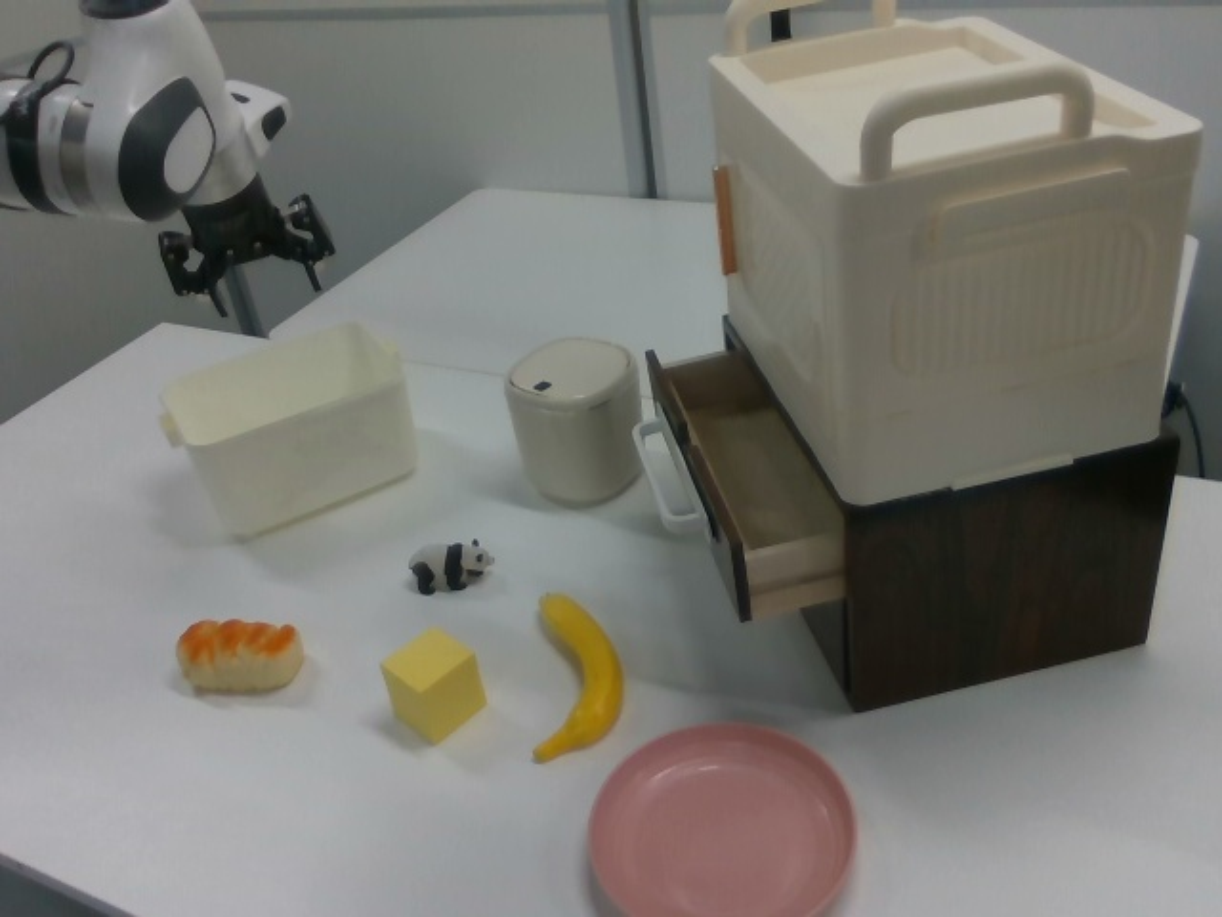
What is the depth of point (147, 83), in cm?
84.7
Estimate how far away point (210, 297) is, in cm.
111.3
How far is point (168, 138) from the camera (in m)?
0.847
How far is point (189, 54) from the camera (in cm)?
88.0
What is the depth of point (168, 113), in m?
0.852
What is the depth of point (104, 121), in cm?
83.0
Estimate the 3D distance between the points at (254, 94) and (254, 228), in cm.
11.5
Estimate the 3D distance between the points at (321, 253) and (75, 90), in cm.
29.5
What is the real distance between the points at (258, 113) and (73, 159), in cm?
19.5
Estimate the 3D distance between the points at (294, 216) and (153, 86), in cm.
23.3
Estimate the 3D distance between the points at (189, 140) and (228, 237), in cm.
16.4
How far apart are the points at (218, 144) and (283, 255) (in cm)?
15.9
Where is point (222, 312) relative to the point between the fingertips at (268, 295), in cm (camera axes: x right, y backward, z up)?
-4.0, 1.7, -1.9
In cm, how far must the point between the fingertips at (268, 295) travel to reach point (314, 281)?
5.1
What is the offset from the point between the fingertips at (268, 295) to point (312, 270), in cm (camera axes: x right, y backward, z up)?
4.8, 1.8, 2.2
